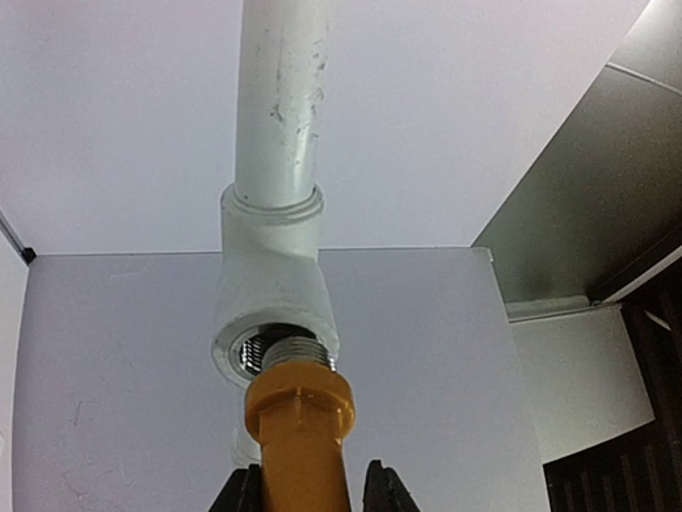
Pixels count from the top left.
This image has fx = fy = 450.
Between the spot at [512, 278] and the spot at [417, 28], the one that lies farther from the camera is the spot at [512, 278].
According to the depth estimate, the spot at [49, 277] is 71.0 centimetres from the camera.
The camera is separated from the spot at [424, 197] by 79.3 centimetres.
